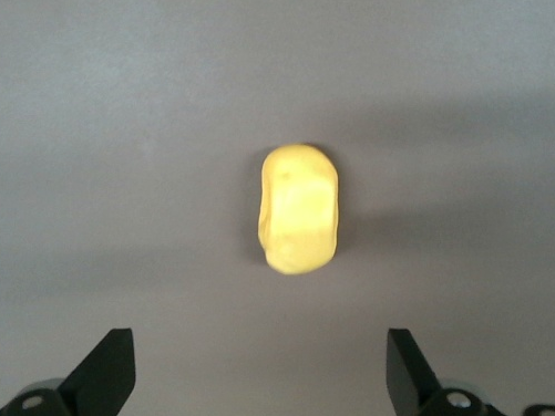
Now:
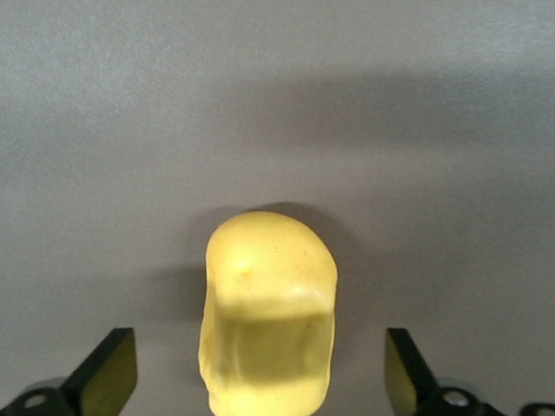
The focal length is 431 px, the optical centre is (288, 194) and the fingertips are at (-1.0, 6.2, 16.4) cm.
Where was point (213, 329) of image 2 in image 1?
[270, 212]
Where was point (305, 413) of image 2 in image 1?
[322, 261]
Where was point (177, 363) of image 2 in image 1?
[243, 248]
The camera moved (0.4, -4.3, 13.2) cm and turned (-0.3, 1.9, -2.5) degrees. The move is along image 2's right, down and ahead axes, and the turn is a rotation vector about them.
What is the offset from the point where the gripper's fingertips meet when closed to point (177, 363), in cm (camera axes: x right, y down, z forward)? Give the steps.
Same point in image 1: (243, 248)
Lens distortion: small
With the camera's turn undone = (243, 248) rotated by (0.3, -1.9, 2.5) degrees = (226, 244)
Disparity in y = 244 − 363 = -119 px
Pixels from centre = 244 − 194 = 50 px
Depth = (focal length × move down − pixels from centre × move ahead) / disparity = (431 × (-4.3) − 50 × 13.2) / (-119) = (-1853.3 − 660) / (-119) = -2513.3 / (-119) = 21.1 cm
Right of the camera = (x − centre x) × depth / focal length = (177 − 288) × 21.1 / 431 = -5.4 cm
Down from the camera = (y − centre y) × depth / focal length = (363 − 194) × 21.1 / 431 = 8.3 cm
Offset = (right, down, depth) − fingertips = (-5.4, 8.3, 21.1) − (-1.0, 6.2, 16.4) = (-4.4, 2.1, 4.7) cm
Would the fingertips close on that exact spot? no
